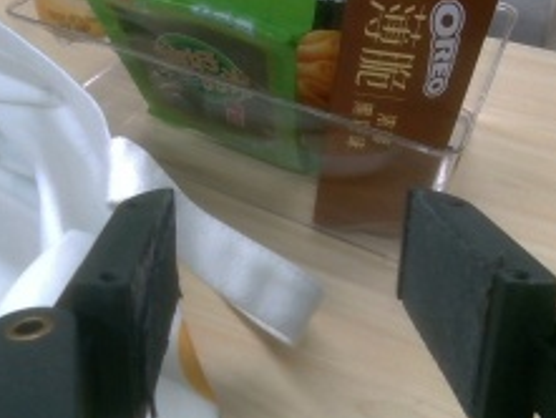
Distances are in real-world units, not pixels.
how far apart the point at x=240, y=152 and the point at x=542, y=142 -> 19.7 cm
Can you tell how far the point at x=542, y=142 is from the camera? -> The camera is 36.7 cm from the point at x=542, y=142.
How far off is the point at x=184, y=64 from whoever took this picture? -> Approximately 25.8 cm.
Which one is closer up, the point at x=240, y=152 or the point at x=403, y=323? -> That would be the point at x=403, y=323.
